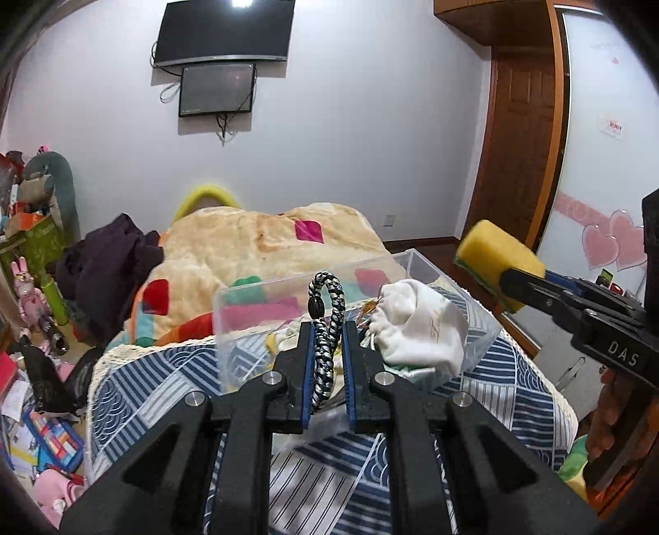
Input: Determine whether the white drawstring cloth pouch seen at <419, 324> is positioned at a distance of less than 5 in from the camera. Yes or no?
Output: No
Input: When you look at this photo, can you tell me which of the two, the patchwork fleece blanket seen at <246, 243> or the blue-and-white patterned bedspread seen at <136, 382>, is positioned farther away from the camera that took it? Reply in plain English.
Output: Given the patchwork fleece blanket seen at <246, 243> and the blue-and-white patterned bedspread seen at <136, 382>, the farther one from the lens is the patchwork fleece blanket.
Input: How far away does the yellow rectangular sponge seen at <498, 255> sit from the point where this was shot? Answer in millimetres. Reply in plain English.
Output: Seen from the camera, the yellow rectangular sponge seen at <498, 255> lies at a depth of 132 mm.
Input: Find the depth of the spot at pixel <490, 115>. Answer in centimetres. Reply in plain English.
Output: The z-distance from the camera to the spot at pixel <490, 115> is 159.4 cm.
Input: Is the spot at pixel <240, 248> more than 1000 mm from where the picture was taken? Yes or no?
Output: No
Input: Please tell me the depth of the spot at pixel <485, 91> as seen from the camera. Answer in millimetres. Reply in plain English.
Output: Looking through the camera, the spot at pixel <485, 91> is about 1540 mm away.
